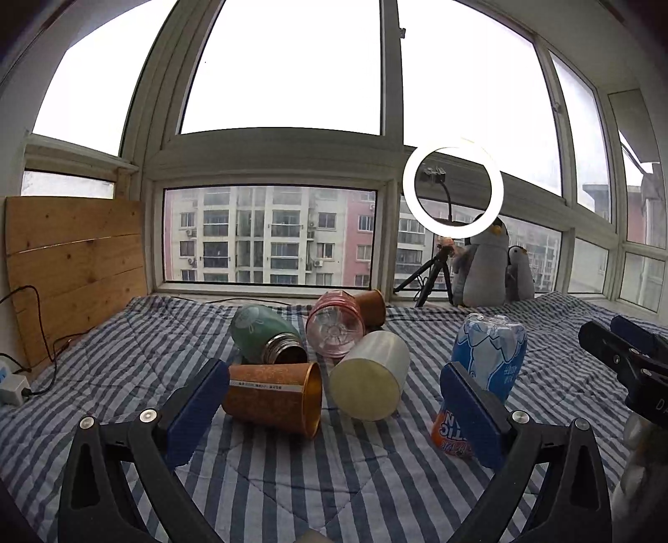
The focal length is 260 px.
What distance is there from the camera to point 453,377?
0.091m

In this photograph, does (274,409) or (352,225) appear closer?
(274,409)

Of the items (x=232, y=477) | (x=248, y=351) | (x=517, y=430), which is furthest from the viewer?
(x=248, y=351)

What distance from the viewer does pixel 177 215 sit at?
63.0cm

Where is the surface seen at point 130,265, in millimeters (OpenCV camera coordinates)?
(-523, -49, 502)

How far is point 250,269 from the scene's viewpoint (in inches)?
27.59

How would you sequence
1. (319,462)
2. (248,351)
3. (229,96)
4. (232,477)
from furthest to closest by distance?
(229,96)
(248,351)
(319,462)
(232,477)

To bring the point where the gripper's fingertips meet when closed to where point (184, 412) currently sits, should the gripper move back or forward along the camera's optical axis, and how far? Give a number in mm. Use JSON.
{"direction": "back", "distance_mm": 65}

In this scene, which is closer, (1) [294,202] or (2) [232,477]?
(2) [232,477]

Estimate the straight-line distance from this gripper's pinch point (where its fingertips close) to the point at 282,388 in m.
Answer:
0.087

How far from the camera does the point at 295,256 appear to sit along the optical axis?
0.708 metres

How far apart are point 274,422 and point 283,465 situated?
38 mm

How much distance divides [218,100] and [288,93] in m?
0.201

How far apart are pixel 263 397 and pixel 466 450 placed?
0.605ft

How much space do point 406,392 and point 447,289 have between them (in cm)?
47.9

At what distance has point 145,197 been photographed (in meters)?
0.542

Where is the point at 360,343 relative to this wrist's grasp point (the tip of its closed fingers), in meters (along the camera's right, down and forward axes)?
(0.028, 0.030, 0.151)

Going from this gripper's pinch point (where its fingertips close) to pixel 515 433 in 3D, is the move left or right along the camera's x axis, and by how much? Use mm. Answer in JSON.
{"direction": "right", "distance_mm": 54}

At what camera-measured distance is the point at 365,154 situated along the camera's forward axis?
0.599 meters

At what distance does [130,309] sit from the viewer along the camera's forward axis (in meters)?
0.435

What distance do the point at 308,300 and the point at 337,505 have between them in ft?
1.797

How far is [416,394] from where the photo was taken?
0.276 m

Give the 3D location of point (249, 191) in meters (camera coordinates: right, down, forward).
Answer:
(-0.235, -0.255, 0.645)

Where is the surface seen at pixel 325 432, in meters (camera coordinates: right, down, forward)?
(-0.009, 0.139, 0.215)

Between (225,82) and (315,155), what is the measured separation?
38.2 cm

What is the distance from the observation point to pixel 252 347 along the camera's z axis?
0.949ft

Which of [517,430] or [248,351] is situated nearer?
[517,430]
